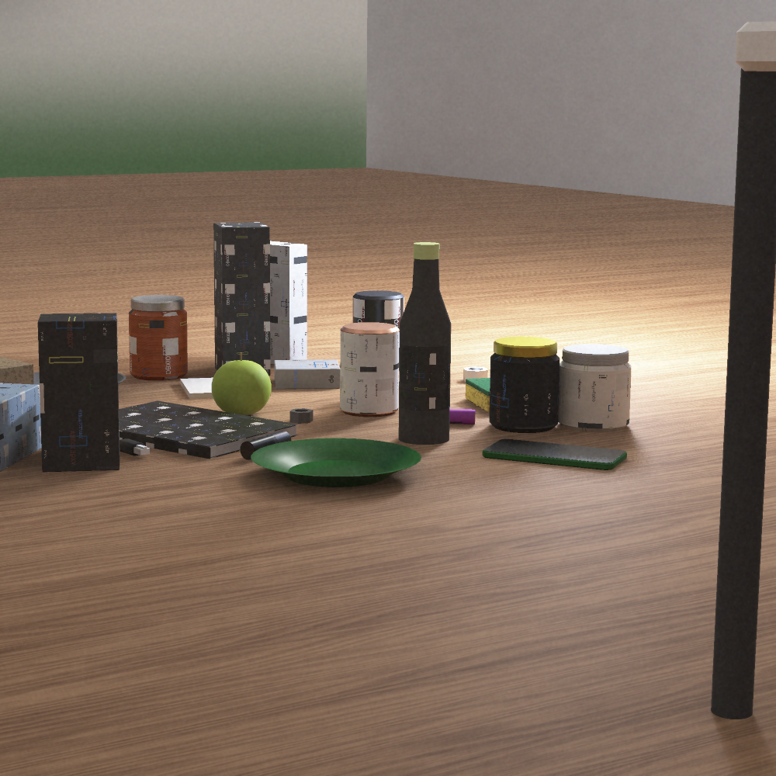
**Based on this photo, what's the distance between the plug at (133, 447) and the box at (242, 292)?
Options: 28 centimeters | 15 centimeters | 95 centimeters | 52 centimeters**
52 centimeters

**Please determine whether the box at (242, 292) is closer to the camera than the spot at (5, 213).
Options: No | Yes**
Yes

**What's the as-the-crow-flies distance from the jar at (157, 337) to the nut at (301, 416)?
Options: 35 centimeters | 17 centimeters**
35 centimeters

